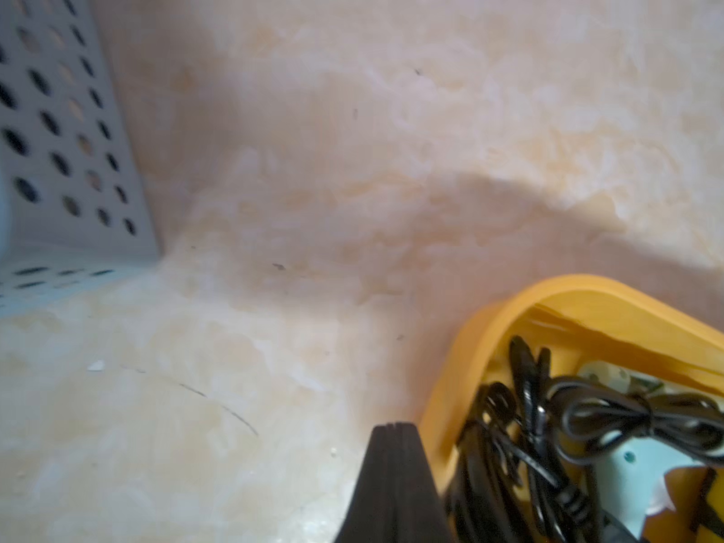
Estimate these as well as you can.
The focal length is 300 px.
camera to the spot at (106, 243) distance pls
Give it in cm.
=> 13.0
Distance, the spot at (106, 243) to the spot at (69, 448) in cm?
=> 10.7
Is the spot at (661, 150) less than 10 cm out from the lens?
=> no
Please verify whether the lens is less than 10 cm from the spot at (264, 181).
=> no
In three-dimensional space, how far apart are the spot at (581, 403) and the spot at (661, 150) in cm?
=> 17.9
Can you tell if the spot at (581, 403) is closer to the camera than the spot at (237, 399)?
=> yes
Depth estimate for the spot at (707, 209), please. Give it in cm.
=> 18.3
